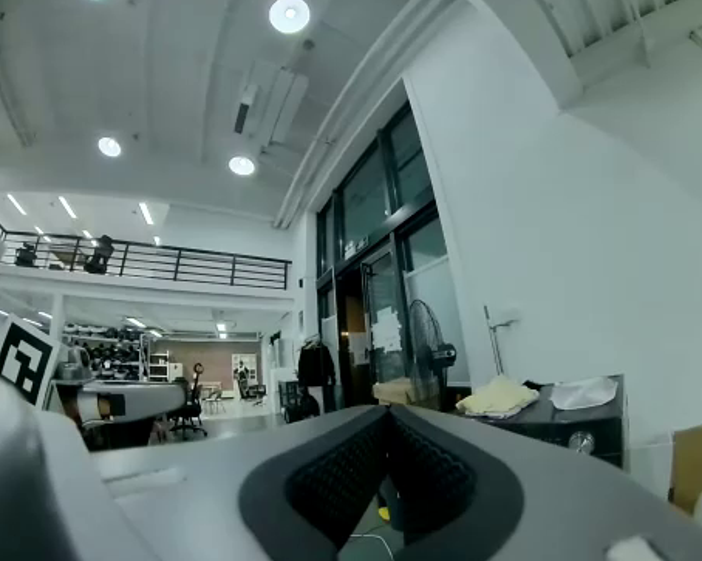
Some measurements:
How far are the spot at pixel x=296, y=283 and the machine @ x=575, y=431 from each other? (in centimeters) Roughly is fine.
About 538 centimeters apart.
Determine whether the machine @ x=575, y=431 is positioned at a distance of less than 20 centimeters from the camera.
no
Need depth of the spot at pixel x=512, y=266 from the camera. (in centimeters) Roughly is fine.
Its depth is about 123 centimeters.
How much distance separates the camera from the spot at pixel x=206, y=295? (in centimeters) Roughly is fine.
I'd estimate 475 centimeters.
